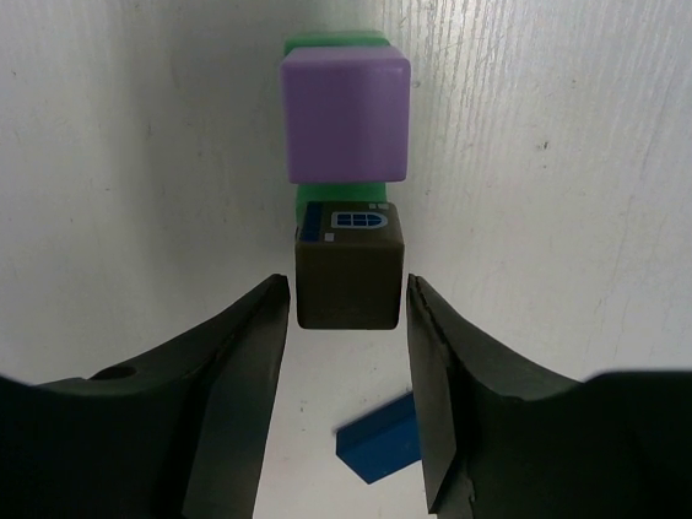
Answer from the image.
Operator: In OpenGL-style texture coordinates with v = 0 at the bottom of the image, which has the smaller v, the dark block at [349, 242] or the purple cube at [346, 95]?
Robot: The dark block.
Operator: If the robot must leave behind whichever item appears nearer the top of the photo, which of the dark block at [349, 242] or the blue block at [379, 444] does it take?
Robot: The blue block.
